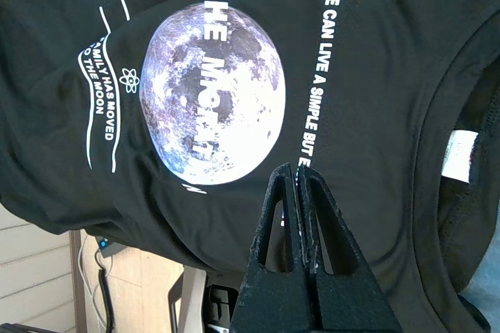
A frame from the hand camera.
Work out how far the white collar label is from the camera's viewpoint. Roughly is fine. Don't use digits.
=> seventeen centimetres
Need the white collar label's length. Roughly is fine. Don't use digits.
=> three centimetres
